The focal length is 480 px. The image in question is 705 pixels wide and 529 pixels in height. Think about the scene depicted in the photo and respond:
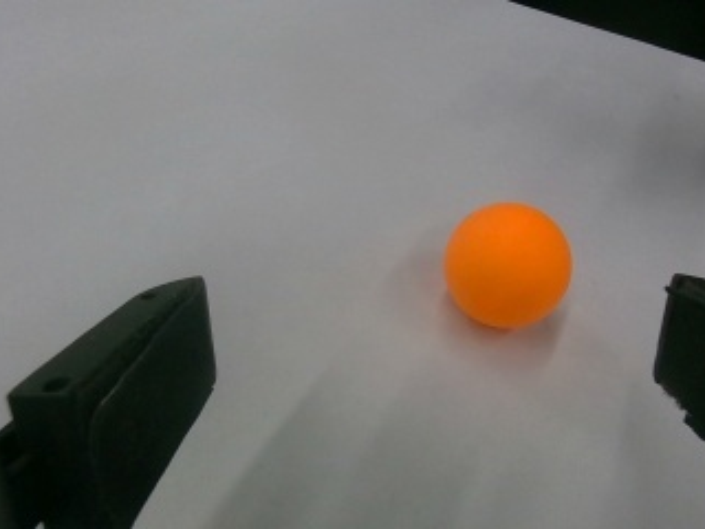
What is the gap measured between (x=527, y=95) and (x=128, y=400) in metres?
0.284

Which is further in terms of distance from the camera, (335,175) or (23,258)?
(335,175)

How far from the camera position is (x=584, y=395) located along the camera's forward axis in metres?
0.146

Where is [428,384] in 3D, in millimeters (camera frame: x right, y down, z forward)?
(23, 37, 145)

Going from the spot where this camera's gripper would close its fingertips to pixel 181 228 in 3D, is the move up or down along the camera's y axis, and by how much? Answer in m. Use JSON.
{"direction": "up", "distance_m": 0.021}

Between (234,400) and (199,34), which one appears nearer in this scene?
(234,400)

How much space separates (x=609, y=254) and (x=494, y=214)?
81mm

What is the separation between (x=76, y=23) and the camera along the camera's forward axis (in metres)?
0.292

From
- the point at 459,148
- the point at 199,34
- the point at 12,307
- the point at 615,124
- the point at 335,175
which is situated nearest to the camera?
the point at 12,307

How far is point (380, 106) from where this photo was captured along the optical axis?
259 millimetres

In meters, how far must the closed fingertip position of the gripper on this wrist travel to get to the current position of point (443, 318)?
0.053

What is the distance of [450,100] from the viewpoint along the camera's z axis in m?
0.271

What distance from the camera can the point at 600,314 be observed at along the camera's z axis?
17.0cm

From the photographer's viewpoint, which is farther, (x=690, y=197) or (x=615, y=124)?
(x=615, y=124)

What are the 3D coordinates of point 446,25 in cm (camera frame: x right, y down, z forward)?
(7.0, -17.9, 35.2)

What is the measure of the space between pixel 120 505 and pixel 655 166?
10.85 inches

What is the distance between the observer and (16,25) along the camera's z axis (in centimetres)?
28.2

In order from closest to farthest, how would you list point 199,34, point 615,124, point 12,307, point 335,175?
point 12,307 < point 335,175 < point 615,124 < point 199,34

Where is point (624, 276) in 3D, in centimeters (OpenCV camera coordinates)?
(10.9, 0.5, 18.4)

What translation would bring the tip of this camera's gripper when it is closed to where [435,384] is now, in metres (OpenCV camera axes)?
(0.008, 0.029, 0.032)

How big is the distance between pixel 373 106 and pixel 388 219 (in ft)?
0.300

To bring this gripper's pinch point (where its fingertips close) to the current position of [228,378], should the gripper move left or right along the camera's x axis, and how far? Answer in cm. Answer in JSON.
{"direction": "left", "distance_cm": 5.4}

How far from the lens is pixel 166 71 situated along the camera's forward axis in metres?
0.265

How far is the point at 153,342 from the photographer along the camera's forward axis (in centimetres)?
7.2

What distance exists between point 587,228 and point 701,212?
0.069 metres

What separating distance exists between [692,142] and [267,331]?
26.7 centimetres

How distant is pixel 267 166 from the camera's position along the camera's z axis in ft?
0.700
